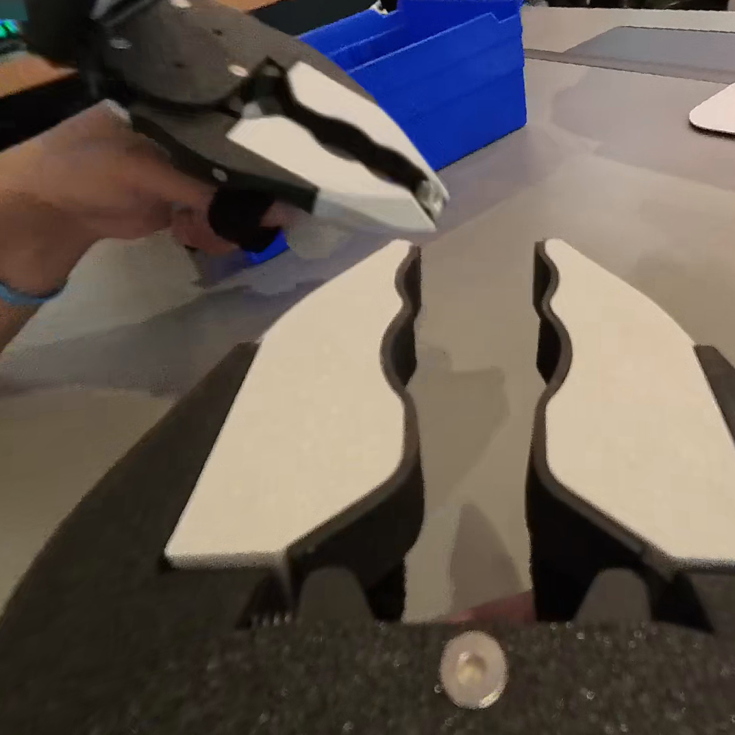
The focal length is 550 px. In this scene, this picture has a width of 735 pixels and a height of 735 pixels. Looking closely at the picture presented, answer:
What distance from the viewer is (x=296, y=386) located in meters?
0.090

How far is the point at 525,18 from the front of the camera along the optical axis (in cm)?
72.4

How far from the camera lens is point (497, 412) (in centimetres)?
24.4

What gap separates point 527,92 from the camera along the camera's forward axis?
0.511m

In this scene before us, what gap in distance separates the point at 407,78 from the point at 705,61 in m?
0.297

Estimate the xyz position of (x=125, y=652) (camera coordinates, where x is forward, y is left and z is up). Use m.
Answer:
(0.064, 0.022, -0.026)

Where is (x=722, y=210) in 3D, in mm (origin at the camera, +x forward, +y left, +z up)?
(277, -208, 91)

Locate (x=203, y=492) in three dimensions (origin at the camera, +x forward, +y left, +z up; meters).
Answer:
(0.077, 0.019, -0.014)

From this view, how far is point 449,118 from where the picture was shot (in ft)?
1.361

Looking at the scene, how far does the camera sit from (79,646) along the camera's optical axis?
0.216 ft

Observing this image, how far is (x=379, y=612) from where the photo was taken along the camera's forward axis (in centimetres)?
20.5

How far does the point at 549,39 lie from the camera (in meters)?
0.615

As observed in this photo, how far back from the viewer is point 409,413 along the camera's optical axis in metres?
0.082
